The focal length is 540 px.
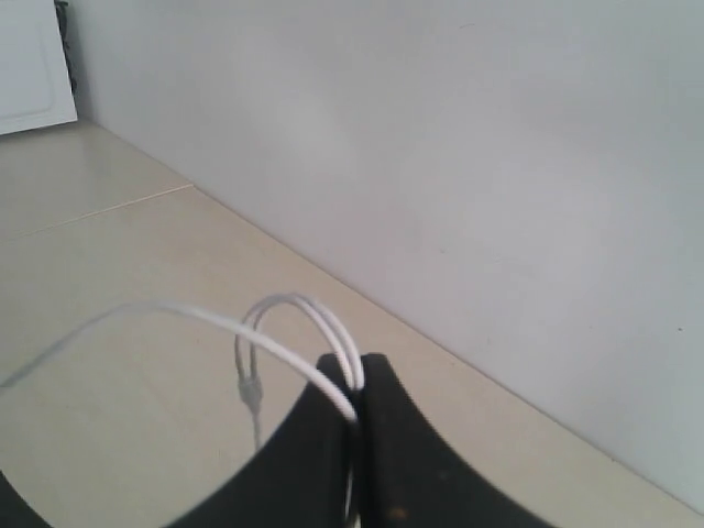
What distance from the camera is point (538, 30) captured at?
0.447 meters

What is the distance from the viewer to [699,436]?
476 millimetres

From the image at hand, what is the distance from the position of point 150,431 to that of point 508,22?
0.498 m

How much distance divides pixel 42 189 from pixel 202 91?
12.84 inches

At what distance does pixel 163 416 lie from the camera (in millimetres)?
544

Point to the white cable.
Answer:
(323, 317)

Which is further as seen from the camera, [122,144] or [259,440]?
[122,144]

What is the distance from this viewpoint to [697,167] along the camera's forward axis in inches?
15.86

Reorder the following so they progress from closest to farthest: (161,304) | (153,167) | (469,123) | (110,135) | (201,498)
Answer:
(201,498) → (469,123) → (161,304) → (153,167) → (110,135)

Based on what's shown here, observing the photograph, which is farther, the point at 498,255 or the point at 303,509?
the point at 498,255

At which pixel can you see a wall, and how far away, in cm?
(496, 165), 52.1 cm

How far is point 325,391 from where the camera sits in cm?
9.7

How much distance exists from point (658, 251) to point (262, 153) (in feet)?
1.740

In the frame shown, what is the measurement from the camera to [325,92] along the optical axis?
2.146 ft

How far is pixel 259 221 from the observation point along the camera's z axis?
86.1 centimetres

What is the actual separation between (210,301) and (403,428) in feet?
2.108

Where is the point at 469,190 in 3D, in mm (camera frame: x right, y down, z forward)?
(121, -54, 554)

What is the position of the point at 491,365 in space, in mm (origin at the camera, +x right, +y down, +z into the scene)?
(160, 139, 620)

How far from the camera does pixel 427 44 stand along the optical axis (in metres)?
0.528
